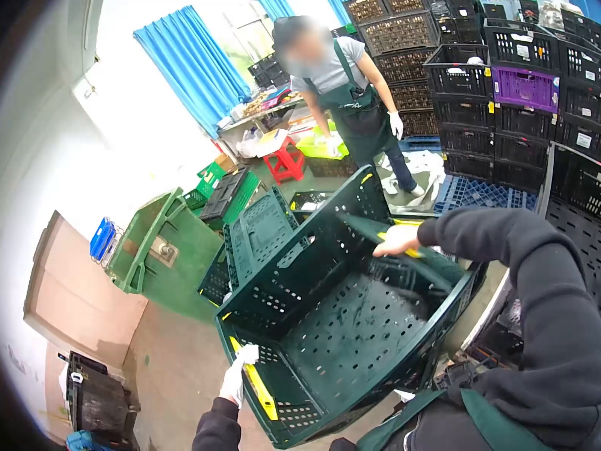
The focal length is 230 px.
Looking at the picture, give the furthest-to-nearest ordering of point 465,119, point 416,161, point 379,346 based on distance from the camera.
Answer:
point 416,161 → point 465,119 → point 379,346

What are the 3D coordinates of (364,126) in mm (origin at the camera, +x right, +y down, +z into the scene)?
(340, -554, 1158)

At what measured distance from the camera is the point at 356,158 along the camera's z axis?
4.596 ft

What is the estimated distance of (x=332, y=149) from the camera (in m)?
1.258

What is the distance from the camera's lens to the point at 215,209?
1.810 meters

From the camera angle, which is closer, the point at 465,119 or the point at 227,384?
the point at 227,384

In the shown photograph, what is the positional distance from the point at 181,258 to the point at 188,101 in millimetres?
2323

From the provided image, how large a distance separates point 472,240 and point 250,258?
887 mm

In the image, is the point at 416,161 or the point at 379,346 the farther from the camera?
the point at 416,161

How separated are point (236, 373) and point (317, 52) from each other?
128.8 cm

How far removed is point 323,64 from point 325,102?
216mm

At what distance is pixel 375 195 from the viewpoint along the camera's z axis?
0.647 metres

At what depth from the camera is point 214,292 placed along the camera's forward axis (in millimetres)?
1204

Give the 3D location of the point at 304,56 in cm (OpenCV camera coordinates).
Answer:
(-1.2, -86.0, 95.1)

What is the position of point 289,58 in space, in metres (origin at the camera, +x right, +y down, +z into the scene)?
(-0.088, -0.884, 0.991)

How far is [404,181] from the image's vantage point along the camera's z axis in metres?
1.464

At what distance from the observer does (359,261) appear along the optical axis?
73.9cm

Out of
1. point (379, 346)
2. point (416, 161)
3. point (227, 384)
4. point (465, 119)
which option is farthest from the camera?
point (416, 161)

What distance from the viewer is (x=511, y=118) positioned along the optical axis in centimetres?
70.2

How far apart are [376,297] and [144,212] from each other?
6.226ft

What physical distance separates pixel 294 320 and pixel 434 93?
1305 mm

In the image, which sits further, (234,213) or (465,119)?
(234,213)

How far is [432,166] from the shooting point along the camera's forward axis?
157.4 cm
